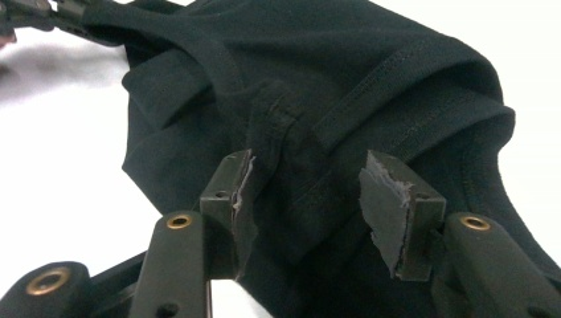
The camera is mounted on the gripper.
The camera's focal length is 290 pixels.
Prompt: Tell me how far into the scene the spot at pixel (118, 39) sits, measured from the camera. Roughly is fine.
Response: 21 cm

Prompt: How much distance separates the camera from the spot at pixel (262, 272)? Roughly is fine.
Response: 10 cm

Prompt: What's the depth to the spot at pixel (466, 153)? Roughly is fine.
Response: 12 cm

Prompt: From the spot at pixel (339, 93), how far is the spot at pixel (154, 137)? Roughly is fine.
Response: 10 cm

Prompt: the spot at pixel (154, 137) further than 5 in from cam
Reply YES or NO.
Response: YES

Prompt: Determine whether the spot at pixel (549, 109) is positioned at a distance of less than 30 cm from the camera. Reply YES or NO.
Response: YES

